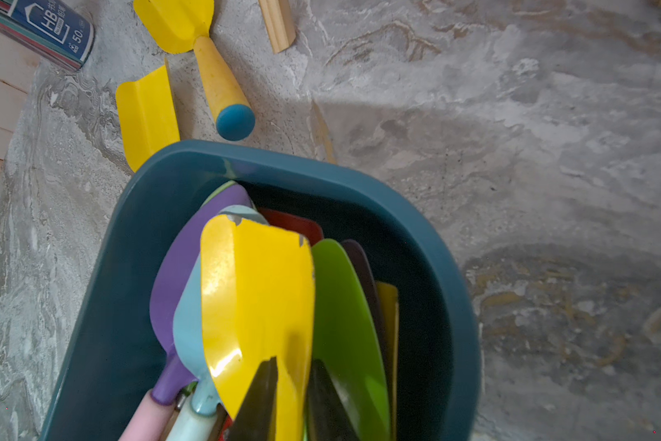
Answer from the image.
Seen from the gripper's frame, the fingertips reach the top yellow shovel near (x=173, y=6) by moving 0.11 meters to the left, 0.14 meters up and 0.25 meters forward.
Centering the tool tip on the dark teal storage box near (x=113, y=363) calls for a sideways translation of 0.10 meters to the left.
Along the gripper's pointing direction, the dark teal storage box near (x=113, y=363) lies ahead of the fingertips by 0.04 meters.
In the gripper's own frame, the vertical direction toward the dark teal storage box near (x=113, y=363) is down.
